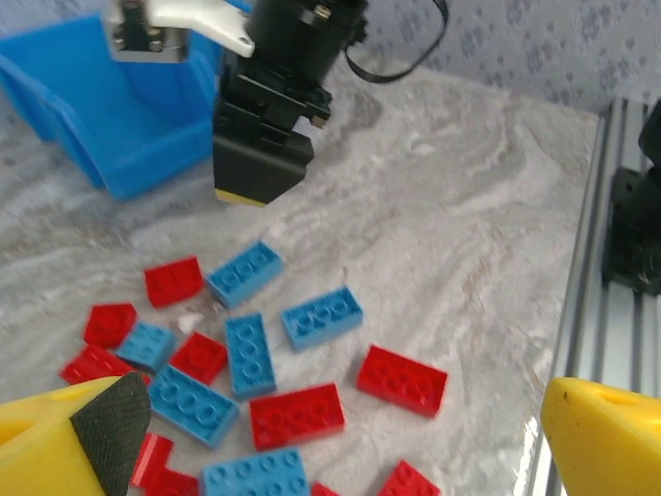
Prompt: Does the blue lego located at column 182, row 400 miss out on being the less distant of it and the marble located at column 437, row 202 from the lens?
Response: No.

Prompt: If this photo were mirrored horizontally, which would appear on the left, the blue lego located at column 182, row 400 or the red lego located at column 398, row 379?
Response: The red lego.

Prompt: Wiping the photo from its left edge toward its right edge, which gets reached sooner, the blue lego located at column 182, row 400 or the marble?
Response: The blue lego.

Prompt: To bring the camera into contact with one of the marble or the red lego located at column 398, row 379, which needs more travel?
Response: The marble.

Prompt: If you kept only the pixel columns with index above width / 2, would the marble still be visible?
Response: Yes.

